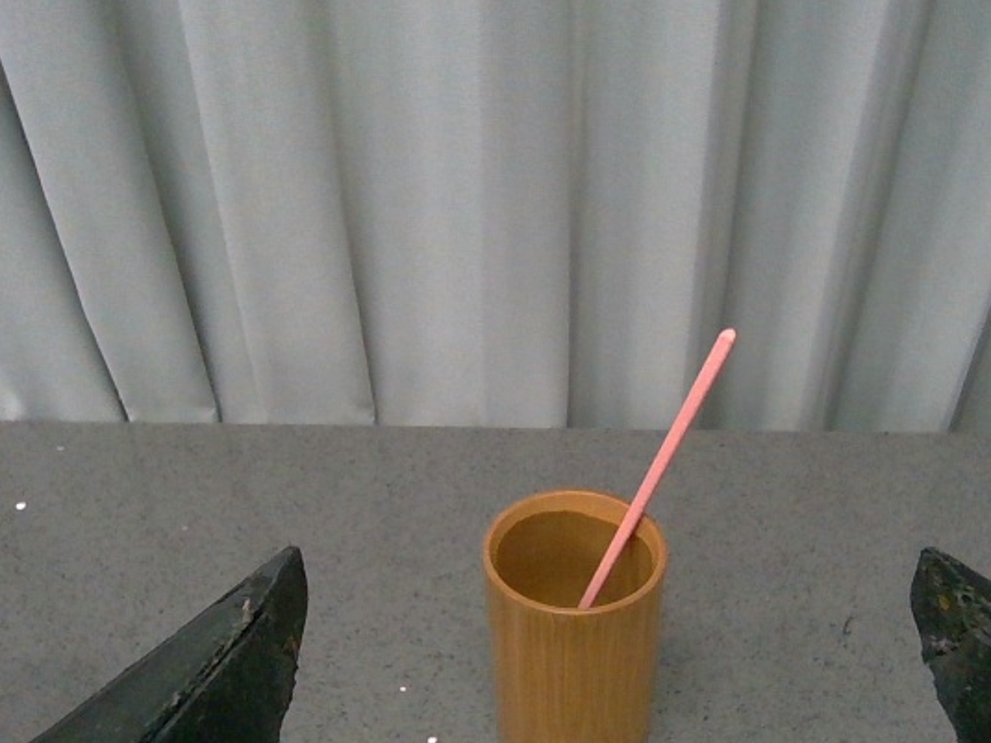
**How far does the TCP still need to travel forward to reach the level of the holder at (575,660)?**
14.0 cm

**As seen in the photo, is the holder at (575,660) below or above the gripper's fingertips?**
Below

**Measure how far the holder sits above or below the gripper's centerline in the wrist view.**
Down: 18.2 cm

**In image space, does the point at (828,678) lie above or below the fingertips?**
Below

